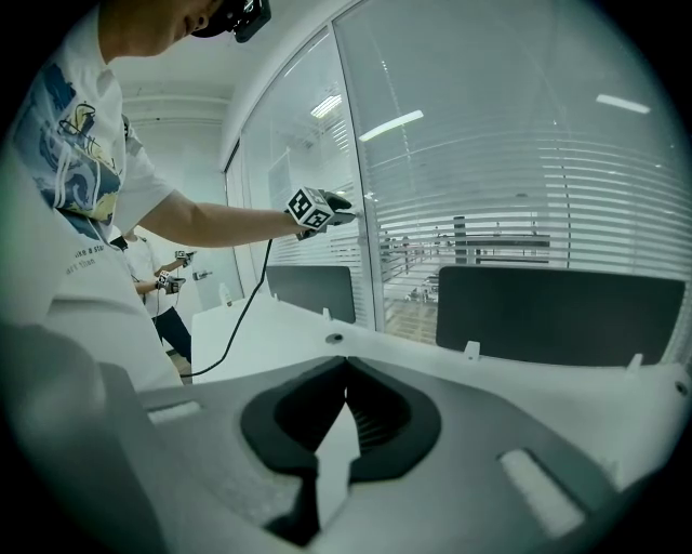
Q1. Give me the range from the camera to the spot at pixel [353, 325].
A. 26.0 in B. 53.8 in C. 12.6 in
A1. A

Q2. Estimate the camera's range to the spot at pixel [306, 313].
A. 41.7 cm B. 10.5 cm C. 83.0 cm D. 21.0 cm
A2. C

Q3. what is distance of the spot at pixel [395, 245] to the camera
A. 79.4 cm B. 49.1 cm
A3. B

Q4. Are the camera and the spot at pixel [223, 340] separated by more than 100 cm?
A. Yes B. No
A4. B

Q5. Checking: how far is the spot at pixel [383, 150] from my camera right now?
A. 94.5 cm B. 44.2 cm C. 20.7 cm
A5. B

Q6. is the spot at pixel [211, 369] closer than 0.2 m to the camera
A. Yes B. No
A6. B

